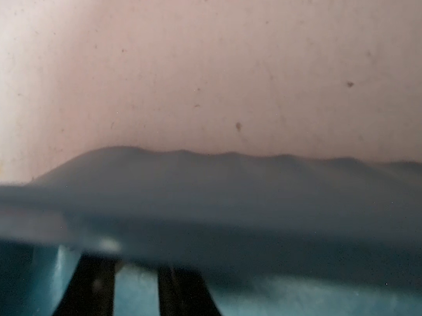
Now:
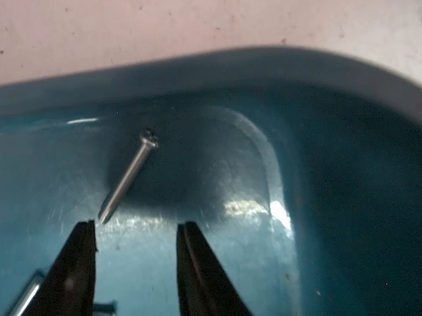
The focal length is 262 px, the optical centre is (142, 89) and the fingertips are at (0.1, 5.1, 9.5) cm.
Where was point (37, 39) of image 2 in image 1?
[416, 77]
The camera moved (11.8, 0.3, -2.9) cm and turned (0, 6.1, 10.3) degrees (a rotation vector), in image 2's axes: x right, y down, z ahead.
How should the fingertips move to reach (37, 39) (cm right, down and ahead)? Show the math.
Same point in image 1: (416, 77)
Lens distortion: small
With the camera's turn undone = (416, 77) rotated by (0, -6.1, -10.3) degrees = (358, 36)
Disparity in x = 358 - 37 = 321 px
Pixels from centre = 358 - 142 = 216 px
Depth = (focal length × move right - pixels from centre × move ahead) / disparity = (262 × 11.8 - 216 × (-2.9)) / 321 = (3091.6 - (-626.4)) / 321 = 3718 / 321 = 11.6 cm
Right of the camera = (x - centre x) × depth / focal length = (37 - 142) × 11.6 / 262 = -4.6 cm
Down from the camera = (y - centre y) × depth / focal length = (39 - 89) × 11.6 / 262 = -2.2 cm
From the fingertips = (right, down, depth) - fingertips = (-4.6, -2.2, 11.6) - (0.1, 5.1, 9.5) = (-4.7, -7.3, 2.1) cm
Between the fingers? no
